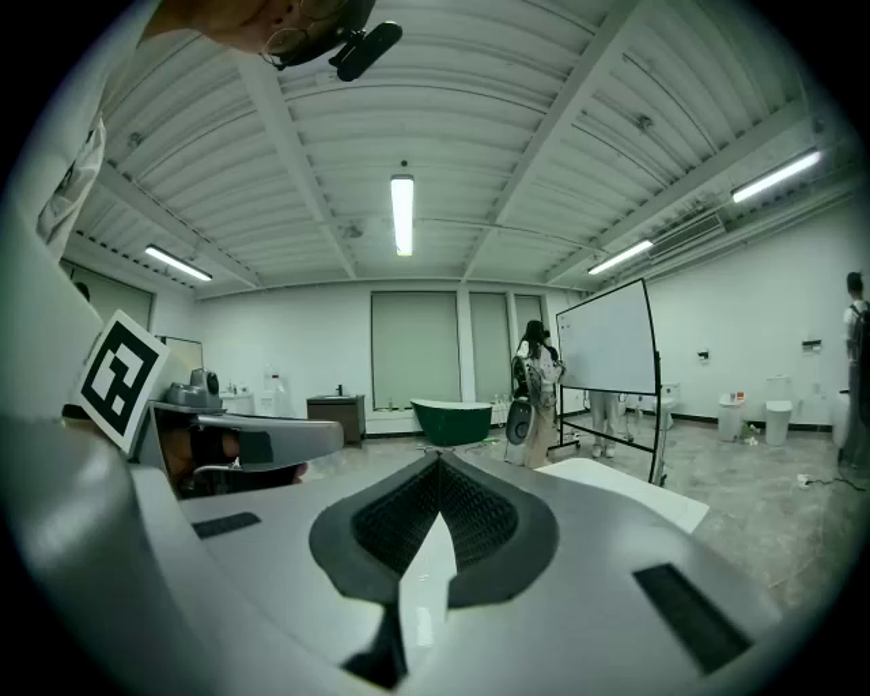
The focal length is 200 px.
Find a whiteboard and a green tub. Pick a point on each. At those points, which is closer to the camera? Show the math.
Whiteboard: pixel (606, 350), depth ≈ 202.8 cm
Green tub: pixel (450, 419), depth ≈ 345.9 cm
Compare the depths: 202.8 < 345.9
Closer to the camera: whiteboard
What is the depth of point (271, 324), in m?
3.969
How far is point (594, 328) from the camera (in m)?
2.211
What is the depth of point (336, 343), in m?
4.171
